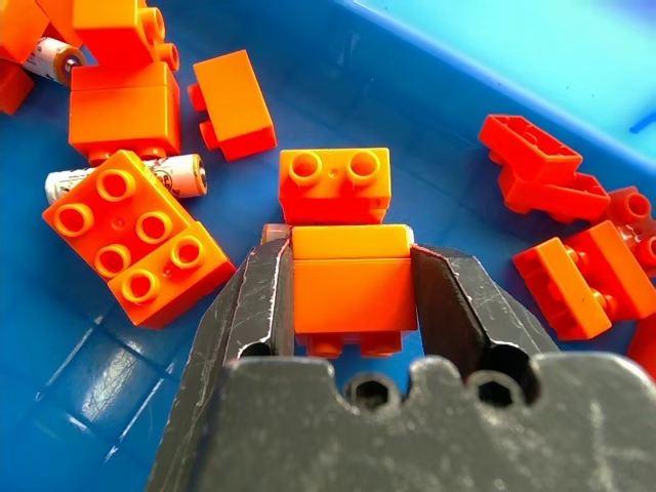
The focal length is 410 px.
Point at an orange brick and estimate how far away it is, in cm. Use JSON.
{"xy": [186, 269], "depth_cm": 11.3}
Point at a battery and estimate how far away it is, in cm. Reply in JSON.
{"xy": [53, 58], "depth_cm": 13.3}
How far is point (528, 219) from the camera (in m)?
0.146
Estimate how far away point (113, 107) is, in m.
0.130
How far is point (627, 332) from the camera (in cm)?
13.5
